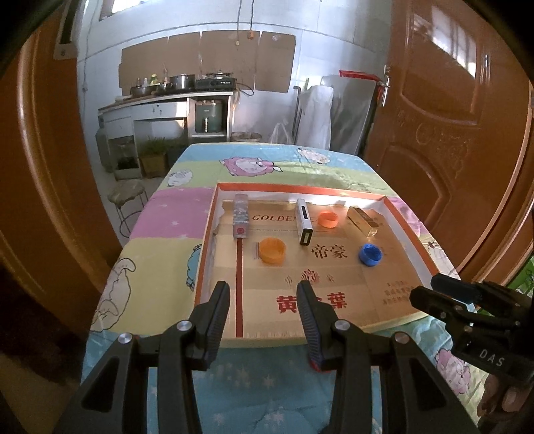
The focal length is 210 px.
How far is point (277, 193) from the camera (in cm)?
31.4
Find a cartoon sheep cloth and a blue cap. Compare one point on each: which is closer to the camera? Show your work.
Cartoon sheep cloth: at (240, 166), depth ≈ 42.3 cm
Blue cap: at (369, 255), depth ≈ 24.0 cm
Comparison: 24.0 < 42.3
Answer: blue cap
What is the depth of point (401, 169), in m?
0.722
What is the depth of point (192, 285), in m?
0.201
